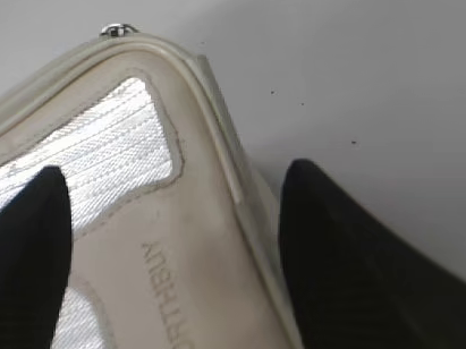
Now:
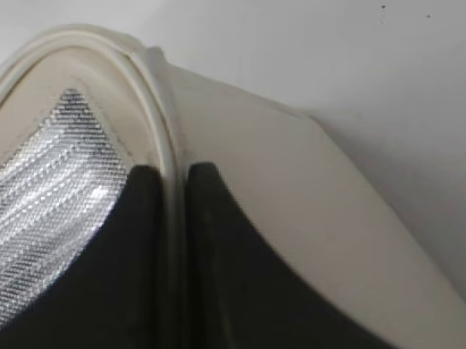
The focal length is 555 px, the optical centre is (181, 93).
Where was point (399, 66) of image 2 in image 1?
[300, 137]
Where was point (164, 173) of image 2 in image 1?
moved
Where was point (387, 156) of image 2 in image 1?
hidden
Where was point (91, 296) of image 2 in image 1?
on the gripper
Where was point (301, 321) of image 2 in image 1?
on the gripper
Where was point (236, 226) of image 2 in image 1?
on the gripper
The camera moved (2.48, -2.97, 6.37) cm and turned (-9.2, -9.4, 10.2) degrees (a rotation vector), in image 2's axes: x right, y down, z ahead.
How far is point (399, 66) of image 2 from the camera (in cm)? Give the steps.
Match in image 1: (300, 137)
Lens distortion: small
Corrected for the turn = (300, 137) rotated by (9.2, 9.4, -10.2) degrees = (398, 16)
Parallax in y = 16 - 66 = -50 px
Pixels from centre = 16 - 93 = -77 px
Depth = (focal length · move down - pixels from centre · move ahead) / parallax = (555 · (-2.97) - (-77) · 6.37) / (-50) = (-1648.35 - (-490.49)) / (-50) = -1157.86 / (-50) = 23.2 cm
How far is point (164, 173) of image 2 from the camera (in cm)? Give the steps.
Match in image 1: it moved, so can't triangulate
Depth by eye ≈ 11.0 cm
